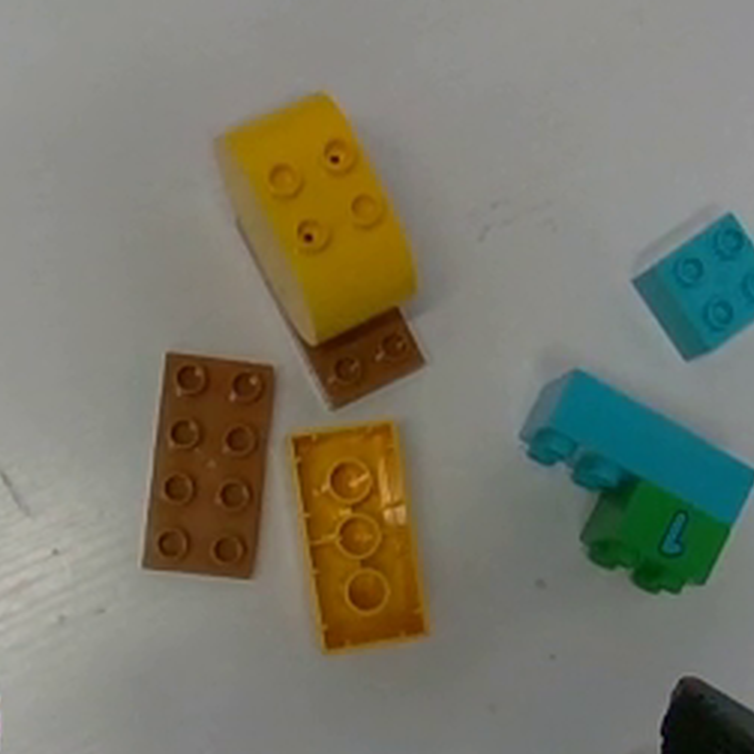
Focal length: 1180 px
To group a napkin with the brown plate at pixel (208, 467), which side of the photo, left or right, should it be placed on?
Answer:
left
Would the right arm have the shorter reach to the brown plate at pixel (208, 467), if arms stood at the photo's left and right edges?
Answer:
no
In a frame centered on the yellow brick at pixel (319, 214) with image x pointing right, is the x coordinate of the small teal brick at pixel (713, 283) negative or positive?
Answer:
positive
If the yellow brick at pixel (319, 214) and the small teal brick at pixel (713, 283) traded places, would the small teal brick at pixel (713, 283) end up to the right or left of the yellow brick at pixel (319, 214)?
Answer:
left
